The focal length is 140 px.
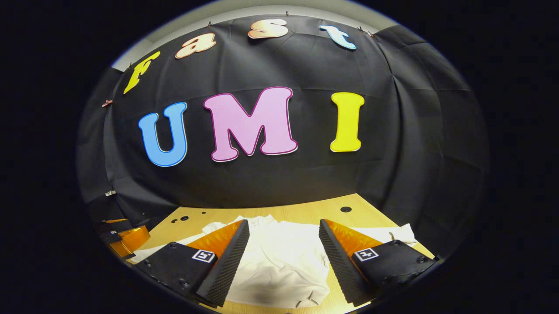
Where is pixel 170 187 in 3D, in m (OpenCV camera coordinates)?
(-0.614, 0.172, 0.597)

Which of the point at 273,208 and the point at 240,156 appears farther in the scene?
the point at 273,208

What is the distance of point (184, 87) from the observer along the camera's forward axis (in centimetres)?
43.3

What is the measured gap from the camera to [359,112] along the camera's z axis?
54.9cm

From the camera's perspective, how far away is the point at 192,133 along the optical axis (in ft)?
1.66

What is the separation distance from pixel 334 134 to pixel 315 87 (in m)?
0.24

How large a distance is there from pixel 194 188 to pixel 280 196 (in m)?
0.44

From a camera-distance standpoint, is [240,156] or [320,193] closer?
[240,156]

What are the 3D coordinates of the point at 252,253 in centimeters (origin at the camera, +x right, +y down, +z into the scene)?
(-8.4, 31.9, 33.1)

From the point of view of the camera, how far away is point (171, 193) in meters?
0.61

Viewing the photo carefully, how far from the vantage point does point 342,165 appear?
617mm

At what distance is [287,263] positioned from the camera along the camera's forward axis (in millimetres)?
286

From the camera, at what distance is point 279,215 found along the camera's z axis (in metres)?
0.59

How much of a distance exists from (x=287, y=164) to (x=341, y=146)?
0.26 metres

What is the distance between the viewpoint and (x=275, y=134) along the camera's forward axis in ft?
1.77

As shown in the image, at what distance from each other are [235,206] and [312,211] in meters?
0.39

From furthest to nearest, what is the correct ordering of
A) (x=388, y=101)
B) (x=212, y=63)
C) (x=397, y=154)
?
(x=397, y=154) → (x=388, y=101) → (x=212, y=63)

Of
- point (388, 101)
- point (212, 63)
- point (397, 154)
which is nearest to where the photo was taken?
point (212, 63)

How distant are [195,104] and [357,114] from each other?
71.7 centimetres

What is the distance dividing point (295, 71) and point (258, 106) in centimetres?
23.7

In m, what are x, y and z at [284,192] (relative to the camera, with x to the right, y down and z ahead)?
(0.018, 0.169, 0.650)

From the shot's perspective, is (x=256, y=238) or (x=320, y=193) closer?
(x=256, y=238)

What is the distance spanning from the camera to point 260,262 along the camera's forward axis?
0.971 ft
